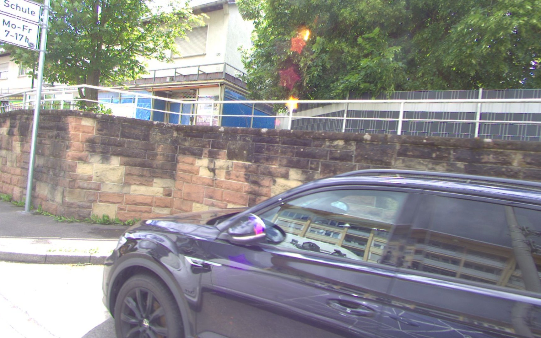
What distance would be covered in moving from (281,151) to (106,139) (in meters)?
3.14

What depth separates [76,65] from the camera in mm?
9141

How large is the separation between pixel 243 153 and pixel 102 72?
8217 mm

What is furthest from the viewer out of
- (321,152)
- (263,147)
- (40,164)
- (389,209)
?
(40,164)

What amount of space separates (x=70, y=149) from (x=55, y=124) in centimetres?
64

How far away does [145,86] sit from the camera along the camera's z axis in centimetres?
1576

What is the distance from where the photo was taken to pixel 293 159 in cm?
453

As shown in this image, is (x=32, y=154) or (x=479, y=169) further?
(x=32, y=154)

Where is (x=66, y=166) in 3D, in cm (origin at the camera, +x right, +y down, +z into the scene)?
(-354, -4, 529)

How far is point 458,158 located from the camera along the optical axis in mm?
3549

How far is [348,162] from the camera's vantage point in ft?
13.6

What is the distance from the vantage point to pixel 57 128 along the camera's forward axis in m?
5.49

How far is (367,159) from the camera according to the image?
3998 millimetres

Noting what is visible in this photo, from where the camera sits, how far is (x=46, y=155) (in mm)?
5569

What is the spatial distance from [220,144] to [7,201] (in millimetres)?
4747

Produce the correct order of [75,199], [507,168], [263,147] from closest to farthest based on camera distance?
[507,168]
[263,147]
[75,199]

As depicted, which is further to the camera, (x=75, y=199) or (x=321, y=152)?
(x=75, y=199)

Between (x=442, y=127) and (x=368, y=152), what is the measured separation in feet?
10.0

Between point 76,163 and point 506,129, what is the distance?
300 inches

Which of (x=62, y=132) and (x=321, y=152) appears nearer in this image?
(x=321, y=152)

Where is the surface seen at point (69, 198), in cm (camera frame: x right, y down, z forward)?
(-346, 49, 525)

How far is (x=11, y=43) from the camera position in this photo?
522cm

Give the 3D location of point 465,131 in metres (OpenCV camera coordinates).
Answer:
(3.67, -0.67, 5.93)
